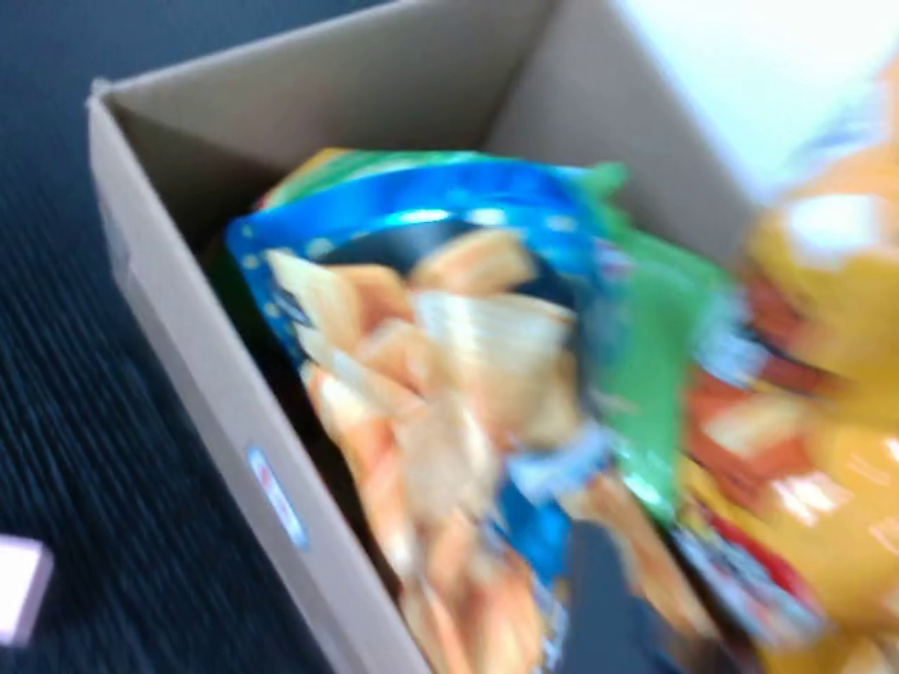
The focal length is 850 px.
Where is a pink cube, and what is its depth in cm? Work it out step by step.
Pixel: (25, 562)
Endpoints: (26, 539), (26, 642)
Apparent size = 642 - 539 = 103 px
Real size ≈ 3.9 cm
Depth = focal length × real size / apparent size = 850 × 3.9 / 103 = 32.2 cm
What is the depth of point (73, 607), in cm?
34.2
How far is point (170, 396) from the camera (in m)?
0.374
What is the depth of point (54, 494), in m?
0.351
